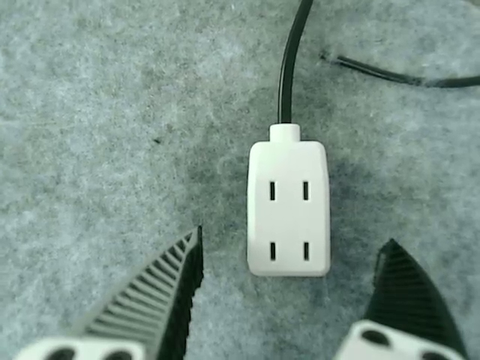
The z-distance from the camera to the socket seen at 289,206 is 4.5 inches.
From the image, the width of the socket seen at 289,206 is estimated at 1.1 inches.
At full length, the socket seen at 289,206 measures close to 2.0 inches.
